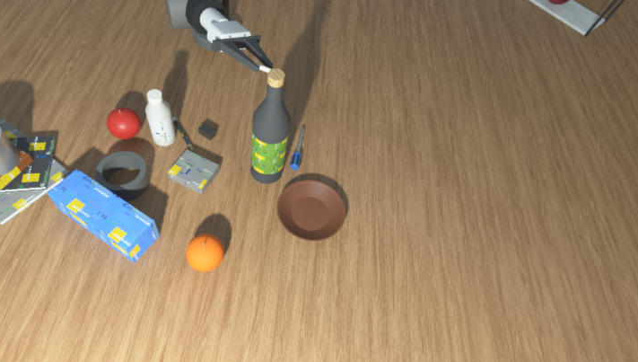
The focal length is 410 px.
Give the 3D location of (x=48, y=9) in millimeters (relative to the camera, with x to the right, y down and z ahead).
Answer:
(-784, -496, 1140)

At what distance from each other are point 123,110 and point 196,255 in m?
0.40

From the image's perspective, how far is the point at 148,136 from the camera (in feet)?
3.15

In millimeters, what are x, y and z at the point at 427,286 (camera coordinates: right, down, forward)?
(228, 222, 871)

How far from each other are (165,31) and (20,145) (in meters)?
0.51

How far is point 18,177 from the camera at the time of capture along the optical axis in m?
0.82

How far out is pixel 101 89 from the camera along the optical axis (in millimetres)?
1013

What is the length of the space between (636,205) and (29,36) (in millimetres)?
1677

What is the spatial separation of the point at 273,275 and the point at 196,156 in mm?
325

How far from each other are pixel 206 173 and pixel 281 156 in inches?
6.89

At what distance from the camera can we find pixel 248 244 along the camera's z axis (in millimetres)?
852

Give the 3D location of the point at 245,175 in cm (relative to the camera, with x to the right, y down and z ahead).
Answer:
(-17.3, -1.2, 94.5)

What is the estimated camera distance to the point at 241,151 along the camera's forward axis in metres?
0.98

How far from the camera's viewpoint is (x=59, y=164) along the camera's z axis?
34.10 inches

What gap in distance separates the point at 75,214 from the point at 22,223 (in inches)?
5.49

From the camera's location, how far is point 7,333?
2.251 feet

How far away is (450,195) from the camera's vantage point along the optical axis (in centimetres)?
101.3

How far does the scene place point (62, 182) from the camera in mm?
780
